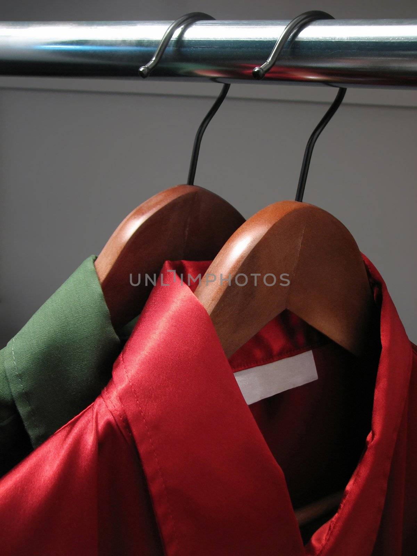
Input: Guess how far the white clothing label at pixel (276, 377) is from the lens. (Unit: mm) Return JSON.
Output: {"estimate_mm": 477}
